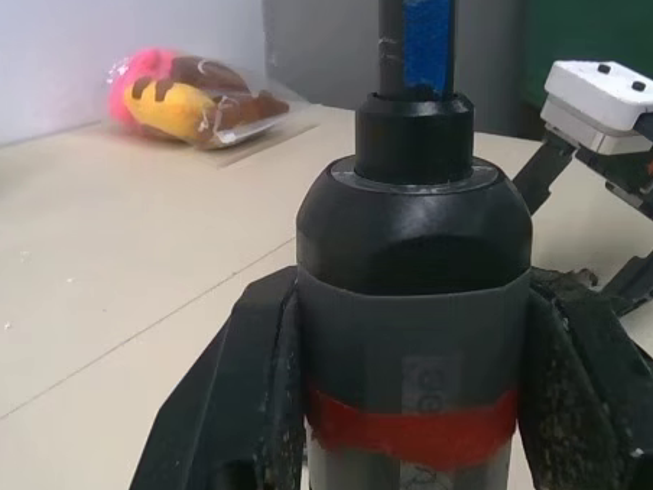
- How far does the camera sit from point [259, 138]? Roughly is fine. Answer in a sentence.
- The camera is separated from point [259, 138] by 59 cm.
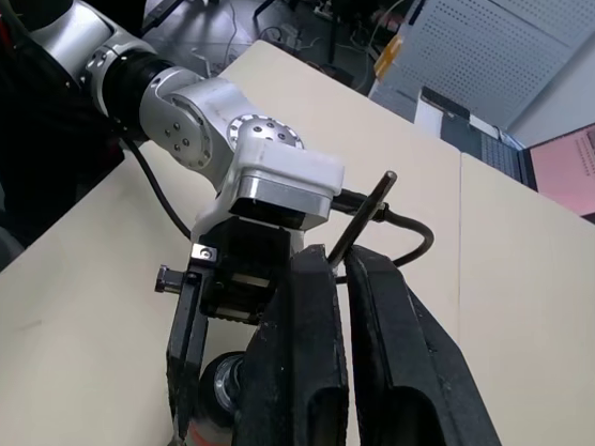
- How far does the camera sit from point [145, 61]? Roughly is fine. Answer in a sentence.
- The camera is separated from point [145, 61] by 30 cm.
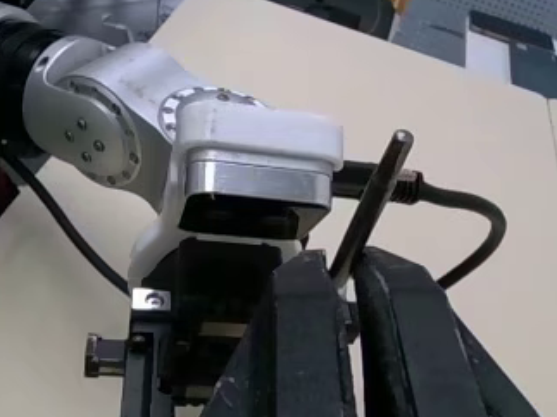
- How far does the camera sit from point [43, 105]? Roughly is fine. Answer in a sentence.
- The camera is separated from point [43, 105] by 30 cm.
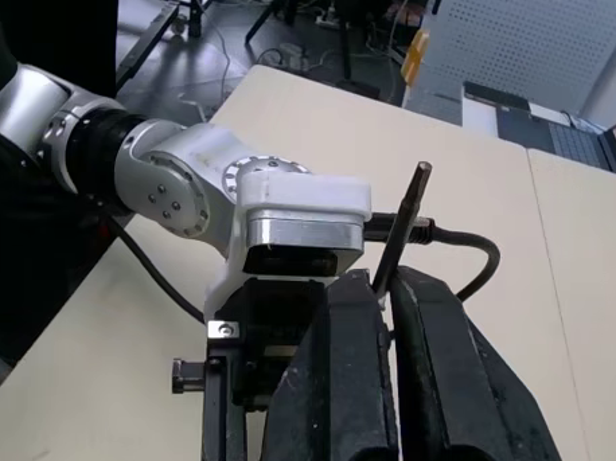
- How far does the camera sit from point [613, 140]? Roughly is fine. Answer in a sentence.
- The camera is separated from point [613, 140] by 111 cm.
